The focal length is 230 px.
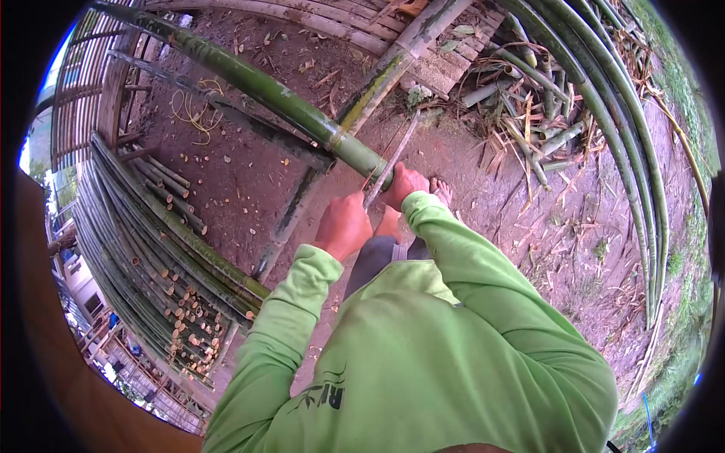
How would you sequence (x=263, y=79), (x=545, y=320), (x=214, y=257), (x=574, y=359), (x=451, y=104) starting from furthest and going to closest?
1. (x=451, y=104)
2. (x=214, y=257)
3. (x=263, y=79)
4. (x=545, y=320)
5. (x=574, y=359)

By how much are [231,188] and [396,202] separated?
1.221 meters

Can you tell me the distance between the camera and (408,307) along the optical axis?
0.311 m

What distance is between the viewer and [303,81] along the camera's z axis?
38.28 inches

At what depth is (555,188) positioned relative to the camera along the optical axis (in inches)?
38.70

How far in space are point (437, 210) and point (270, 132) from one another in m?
0.399

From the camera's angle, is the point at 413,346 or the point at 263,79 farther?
the point at 263,79

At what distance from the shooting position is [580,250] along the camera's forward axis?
1.097 m

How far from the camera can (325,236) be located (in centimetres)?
33.7

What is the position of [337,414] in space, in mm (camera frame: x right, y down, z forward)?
(-27, 163, 153)

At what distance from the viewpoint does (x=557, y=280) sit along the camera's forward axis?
1.211 meters

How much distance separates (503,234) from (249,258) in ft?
5.273

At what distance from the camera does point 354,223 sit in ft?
1.129

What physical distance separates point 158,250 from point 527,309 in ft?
4.366

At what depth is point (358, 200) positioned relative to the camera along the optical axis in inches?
13.75

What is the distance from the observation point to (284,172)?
1.175 m

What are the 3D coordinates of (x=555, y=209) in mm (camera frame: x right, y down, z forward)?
(1082, -102, 1034)

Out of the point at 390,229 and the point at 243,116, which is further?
the point at 390,229

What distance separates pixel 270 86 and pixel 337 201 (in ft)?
0.946

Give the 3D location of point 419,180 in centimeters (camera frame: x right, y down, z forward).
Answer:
(10.5, -9.8, 47.4)

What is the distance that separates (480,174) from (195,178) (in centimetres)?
179.2

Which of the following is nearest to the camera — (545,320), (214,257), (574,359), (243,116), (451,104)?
(574,359)
